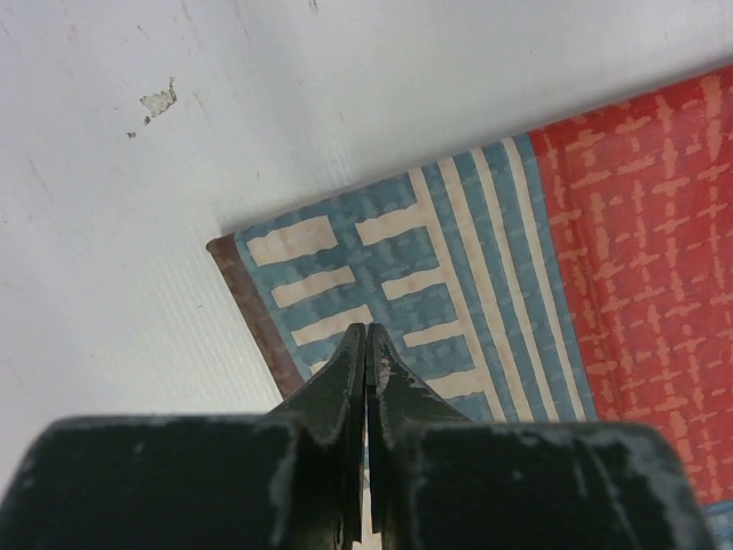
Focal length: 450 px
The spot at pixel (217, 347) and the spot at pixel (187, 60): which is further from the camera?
The spot at pixel (217, 347)
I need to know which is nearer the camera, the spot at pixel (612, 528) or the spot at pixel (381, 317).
The spot at pixel (612, 528)
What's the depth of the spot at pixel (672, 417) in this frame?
18.1 cm
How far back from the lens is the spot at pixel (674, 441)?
18.5 cm
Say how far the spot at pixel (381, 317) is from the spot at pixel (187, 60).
11.7 cm
